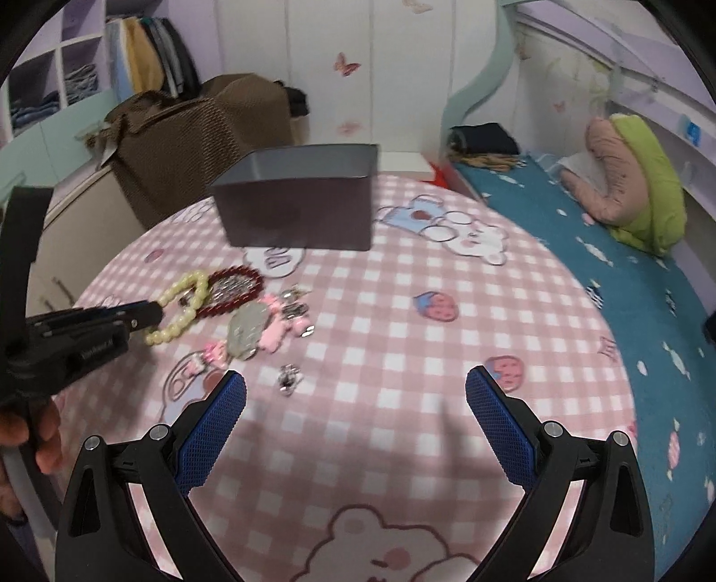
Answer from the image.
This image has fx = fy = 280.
At what distance from the camera does the point at <560, 334> appear?
16.5 centimetres.
How far is the point at <206, 368> from where the picture was taken?
16.5 centimetres.
Give me the direct distance from the point at <351, 250> to the point at <518, 218>.
84.5 centimetres.
depth of the point at <351, 250>
23.9 centimetres.
What is the depth value of the point at <380, 254>?
23.5 centimetres.
